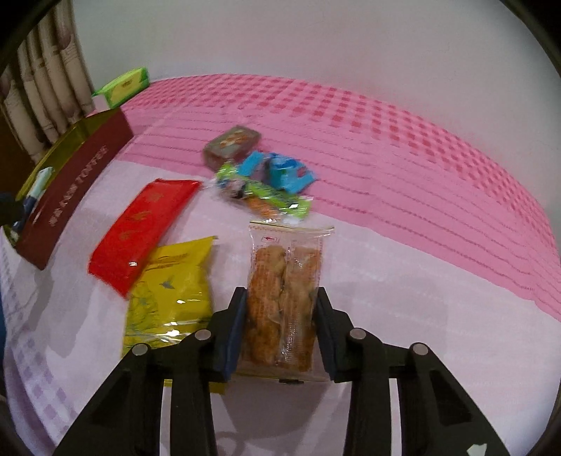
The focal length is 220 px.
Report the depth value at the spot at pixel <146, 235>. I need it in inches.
~5.0in
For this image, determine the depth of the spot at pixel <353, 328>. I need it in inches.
~3.2in
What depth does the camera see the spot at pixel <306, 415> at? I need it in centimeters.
~9.0cm
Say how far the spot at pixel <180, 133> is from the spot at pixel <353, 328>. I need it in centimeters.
~26.7cm
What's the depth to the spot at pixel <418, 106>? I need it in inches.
~9.9in
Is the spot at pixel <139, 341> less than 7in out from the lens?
yep
